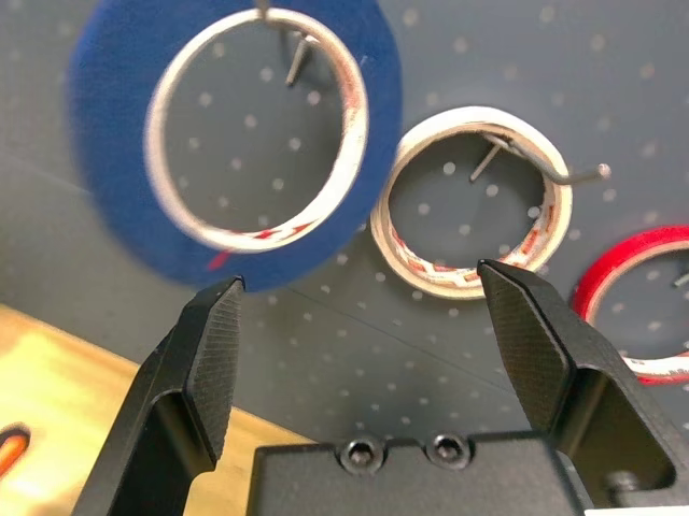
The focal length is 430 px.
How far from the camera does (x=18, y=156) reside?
0.182 m

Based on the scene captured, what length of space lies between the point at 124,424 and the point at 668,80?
183 millimetres

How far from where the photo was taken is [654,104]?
5.63 inches

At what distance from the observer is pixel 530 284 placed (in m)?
0.102

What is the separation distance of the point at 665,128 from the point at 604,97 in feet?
0.081

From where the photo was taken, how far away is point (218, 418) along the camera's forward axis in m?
0.094

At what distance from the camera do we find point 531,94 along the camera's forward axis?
146 millimetres

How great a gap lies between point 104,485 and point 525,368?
8.5 centimetres

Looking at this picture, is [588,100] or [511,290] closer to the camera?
[511,290]

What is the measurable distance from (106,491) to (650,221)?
191 mm

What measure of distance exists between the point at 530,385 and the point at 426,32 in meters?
0.116

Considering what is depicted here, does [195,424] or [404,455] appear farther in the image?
[195,424]

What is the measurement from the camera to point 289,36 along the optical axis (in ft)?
0.494

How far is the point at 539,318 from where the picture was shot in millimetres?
90

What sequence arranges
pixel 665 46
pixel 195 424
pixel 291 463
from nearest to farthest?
pixel 291 463, pixel 195 424, pixel 665 46

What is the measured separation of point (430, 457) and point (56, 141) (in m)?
0.194

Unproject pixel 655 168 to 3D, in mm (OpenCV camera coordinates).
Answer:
(113, -33, 153)

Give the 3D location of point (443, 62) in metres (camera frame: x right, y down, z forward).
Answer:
(0.035, -0.068, 0.146)

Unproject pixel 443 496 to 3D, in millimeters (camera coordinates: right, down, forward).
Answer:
(13, 31, 55)

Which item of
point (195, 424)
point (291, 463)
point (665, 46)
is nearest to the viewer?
point (291, 463)

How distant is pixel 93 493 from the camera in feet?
0.209

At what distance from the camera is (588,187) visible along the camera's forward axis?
0.161 m
